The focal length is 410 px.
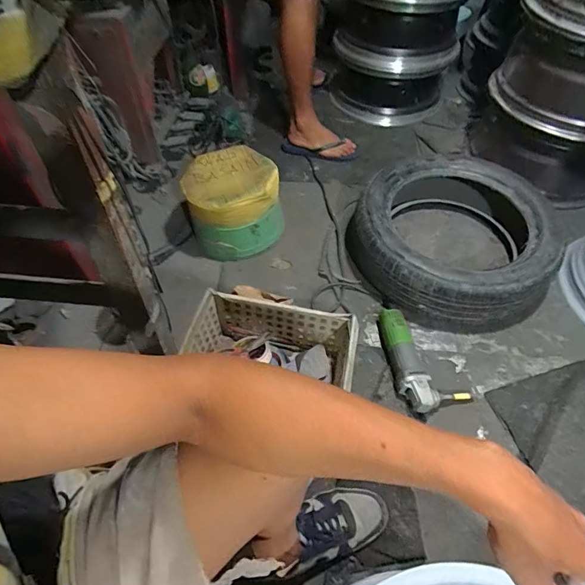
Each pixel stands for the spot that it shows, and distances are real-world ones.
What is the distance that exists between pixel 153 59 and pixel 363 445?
157.5 cm

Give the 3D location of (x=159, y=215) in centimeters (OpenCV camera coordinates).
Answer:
(-41.8, -24.3, 127.5)

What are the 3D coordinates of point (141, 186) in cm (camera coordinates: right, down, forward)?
(-48.1, -33.8, 129.2)

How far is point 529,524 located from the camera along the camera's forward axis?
264 mm

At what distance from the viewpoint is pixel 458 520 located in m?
0.73

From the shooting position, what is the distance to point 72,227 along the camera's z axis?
52.8 cm

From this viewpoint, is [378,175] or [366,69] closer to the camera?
[378,175]

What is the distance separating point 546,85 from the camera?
1091 millimetres

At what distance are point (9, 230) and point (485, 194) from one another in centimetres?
118.4

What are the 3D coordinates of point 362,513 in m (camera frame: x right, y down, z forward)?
(0.121, 0.380, 0.697)

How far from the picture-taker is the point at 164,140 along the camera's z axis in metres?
1.27

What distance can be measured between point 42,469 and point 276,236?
923 millimetres

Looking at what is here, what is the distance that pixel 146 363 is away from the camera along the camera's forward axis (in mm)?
293

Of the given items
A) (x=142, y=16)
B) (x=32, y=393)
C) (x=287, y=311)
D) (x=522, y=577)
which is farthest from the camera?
(x=142, y=16)

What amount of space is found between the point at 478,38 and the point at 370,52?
0.52m

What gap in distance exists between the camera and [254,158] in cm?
107.5

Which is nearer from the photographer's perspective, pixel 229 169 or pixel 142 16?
pixel 229 169

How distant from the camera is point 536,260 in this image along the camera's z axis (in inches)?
35.59

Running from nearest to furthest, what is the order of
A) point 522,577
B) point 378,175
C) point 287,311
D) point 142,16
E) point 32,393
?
1. point 32,393
2. point 522,577
3. point 287,311
4. point 378,175
5. point 142,16

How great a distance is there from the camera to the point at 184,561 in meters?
0.36

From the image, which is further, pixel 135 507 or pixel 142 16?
pixel 142 16

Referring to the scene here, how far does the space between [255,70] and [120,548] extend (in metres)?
2.14

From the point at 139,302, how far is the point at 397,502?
57.1cm
